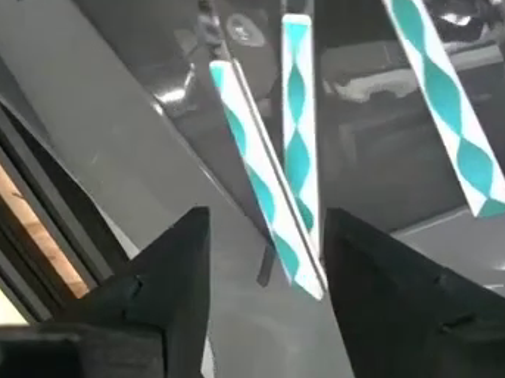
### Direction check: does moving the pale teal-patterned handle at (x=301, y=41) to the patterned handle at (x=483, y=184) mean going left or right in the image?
right

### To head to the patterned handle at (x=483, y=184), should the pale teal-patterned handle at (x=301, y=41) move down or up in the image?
down

